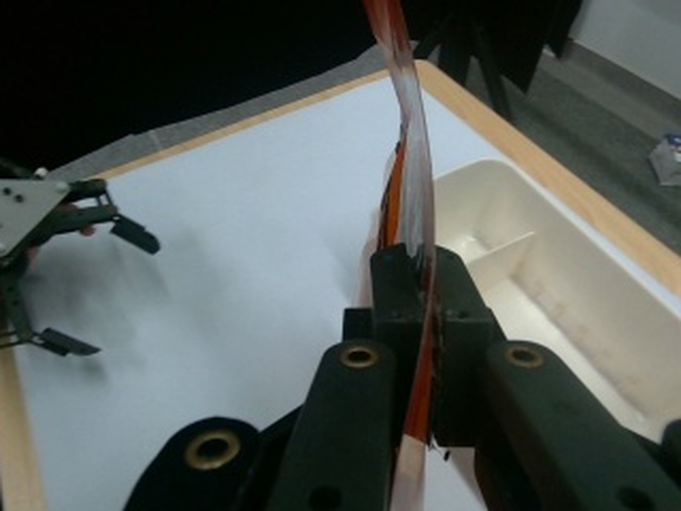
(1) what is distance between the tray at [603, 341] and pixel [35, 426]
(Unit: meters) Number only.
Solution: 0.432
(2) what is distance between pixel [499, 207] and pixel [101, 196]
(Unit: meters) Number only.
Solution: 0.331
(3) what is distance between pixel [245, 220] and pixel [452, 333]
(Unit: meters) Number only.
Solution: 0.410
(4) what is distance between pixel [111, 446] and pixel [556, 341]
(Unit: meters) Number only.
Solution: 0.350
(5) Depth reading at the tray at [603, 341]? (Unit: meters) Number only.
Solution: 0.338
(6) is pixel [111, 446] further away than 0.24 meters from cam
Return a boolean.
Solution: true
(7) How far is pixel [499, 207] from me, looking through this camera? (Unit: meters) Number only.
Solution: 0.395
